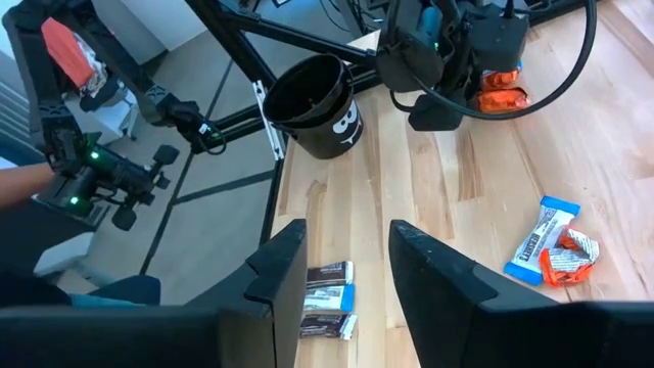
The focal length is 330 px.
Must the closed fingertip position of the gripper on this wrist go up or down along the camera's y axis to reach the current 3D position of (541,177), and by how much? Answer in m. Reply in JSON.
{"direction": "up", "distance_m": 0.023}

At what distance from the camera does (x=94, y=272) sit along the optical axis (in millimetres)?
1244

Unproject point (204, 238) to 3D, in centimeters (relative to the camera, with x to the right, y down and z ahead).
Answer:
(-71.6, 34.1, 198.6)

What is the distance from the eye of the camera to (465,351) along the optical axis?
0.061 m

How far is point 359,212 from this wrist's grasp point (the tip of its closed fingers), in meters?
0.363

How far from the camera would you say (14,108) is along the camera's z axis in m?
3.208

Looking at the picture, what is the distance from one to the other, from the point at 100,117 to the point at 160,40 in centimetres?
145.2

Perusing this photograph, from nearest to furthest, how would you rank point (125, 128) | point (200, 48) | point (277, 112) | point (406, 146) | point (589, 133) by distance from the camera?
point (589, 133), point (406, 146), point (277, 112), point (125, 128), point (200, 48)

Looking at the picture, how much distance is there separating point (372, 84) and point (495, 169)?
0.962ft

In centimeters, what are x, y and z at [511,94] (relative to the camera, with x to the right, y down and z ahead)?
(24.2, -11.3, 42.6)

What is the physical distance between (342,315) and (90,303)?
654 millimetres

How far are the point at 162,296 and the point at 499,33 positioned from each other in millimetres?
2050

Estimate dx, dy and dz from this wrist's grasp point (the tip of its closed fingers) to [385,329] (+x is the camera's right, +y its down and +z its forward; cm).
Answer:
(5.6, 14.3, 25.2)

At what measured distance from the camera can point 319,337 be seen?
39.3cm

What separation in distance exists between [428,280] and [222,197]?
2180 mm

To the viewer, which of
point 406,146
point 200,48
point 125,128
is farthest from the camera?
point 200,48

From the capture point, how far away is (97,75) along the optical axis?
128.80 inches

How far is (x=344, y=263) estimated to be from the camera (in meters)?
0.424

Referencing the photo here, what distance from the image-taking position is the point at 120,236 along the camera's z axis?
2.540 meters

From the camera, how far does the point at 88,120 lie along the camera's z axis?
11.247 feet

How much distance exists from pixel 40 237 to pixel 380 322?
3.241m

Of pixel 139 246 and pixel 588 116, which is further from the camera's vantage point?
pixel 139 246

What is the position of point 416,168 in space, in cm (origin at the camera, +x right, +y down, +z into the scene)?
(12.9, -1.9, 46.4)

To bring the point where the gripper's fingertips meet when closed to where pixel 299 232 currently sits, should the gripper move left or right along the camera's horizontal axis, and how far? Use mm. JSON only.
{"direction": "left", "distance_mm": 18}

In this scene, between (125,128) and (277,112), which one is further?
(125,128)

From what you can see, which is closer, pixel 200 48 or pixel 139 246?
pixel 139 246

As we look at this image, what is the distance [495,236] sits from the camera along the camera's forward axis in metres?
0.359
